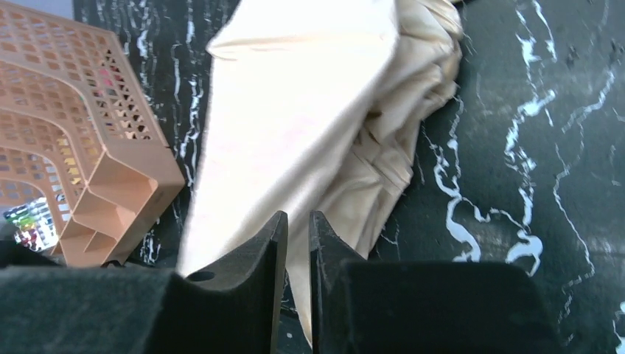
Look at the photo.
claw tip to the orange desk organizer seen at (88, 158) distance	45 centimetres
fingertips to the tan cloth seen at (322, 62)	12 centimetres
